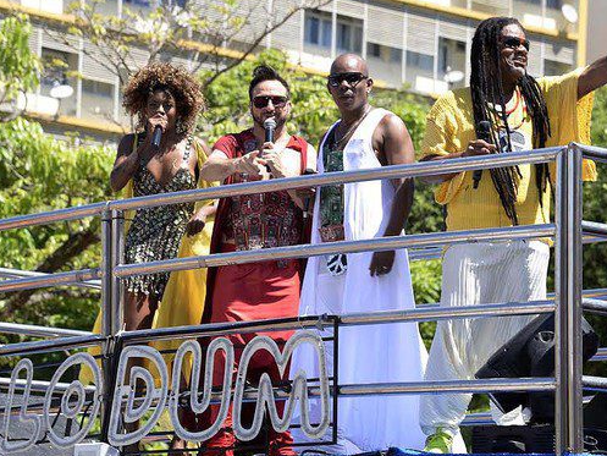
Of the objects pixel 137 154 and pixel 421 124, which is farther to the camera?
pixel 421 124

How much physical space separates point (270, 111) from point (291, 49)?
5950 centimetres

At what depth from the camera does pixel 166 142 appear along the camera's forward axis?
17.9 meters

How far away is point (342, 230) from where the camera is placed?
635 inches

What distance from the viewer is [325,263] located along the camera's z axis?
16203 millimetres

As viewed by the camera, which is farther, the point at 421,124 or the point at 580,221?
the point at 421,124

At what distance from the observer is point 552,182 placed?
15.8 metres

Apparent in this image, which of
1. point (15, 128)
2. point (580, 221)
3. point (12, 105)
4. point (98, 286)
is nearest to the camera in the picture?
point (580, 221)

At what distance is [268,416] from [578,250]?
2.27 meters

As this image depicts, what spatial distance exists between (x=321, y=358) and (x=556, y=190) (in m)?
1.36

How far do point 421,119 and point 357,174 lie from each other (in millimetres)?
32793

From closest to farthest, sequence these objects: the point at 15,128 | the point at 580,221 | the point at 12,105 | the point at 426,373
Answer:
the point at 580,221 < the point at 426,373 < the point at 15,128 < the point at 12,105

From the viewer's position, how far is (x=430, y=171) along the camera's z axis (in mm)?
13589

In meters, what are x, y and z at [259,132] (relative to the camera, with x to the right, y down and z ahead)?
(-0.22, -0.47, 17.26)

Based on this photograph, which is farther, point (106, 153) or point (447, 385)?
point (106, 153)

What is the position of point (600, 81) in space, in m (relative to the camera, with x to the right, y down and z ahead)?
(1.32, -0.65, 15.42)

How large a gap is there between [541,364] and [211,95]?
30036 millimetres

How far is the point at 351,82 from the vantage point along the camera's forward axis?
1637 centimetres

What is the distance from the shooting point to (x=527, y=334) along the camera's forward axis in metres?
13.4

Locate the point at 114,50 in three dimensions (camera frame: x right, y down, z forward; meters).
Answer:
(-2.34, -2.19, 42.85)

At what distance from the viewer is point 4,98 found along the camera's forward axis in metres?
35.7

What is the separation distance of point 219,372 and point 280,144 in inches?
62.8

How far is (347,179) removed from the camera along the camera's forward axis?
14.0m
